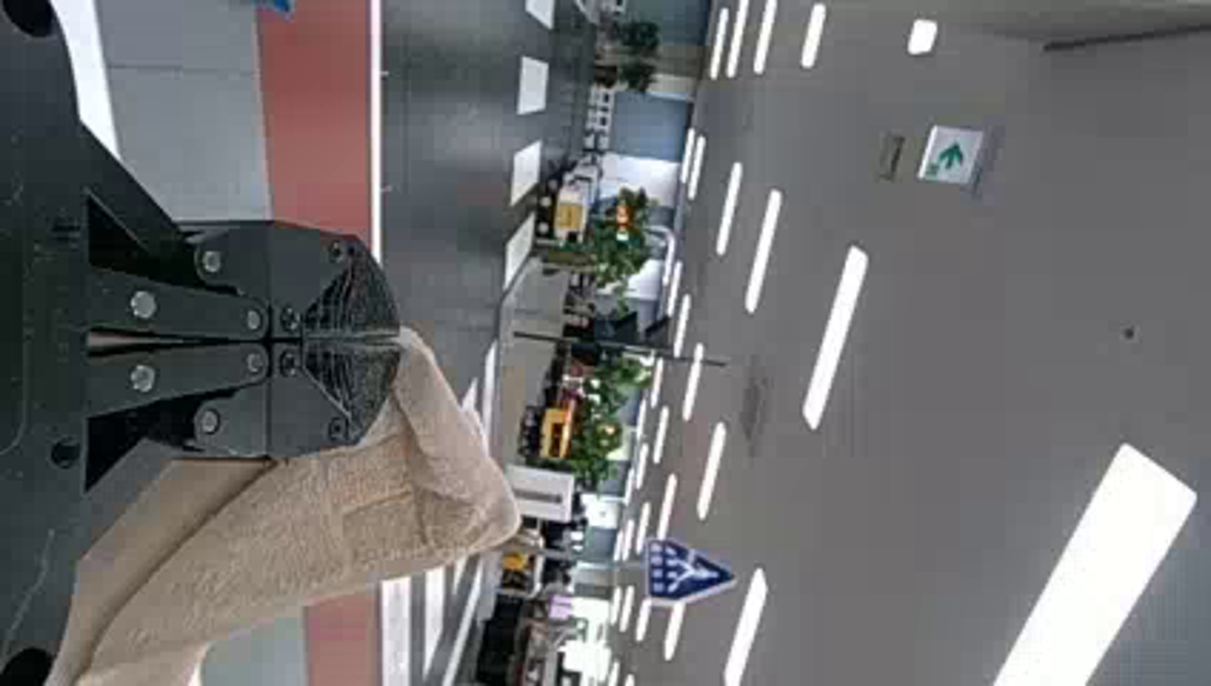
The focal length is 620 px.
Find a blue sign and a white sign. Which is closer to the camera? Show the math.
Blue sign: pixel (686, 573), depth ≈ 332.1 cm
White sign: pixel (952, 152), depth ≈ 268.7 cm
Comparison: 268.7 < 332.1
Answer: white sign
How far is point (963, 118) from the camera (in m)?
2.945
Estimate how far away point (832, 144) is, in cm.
475.5
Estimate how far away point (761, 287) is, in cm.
626.8
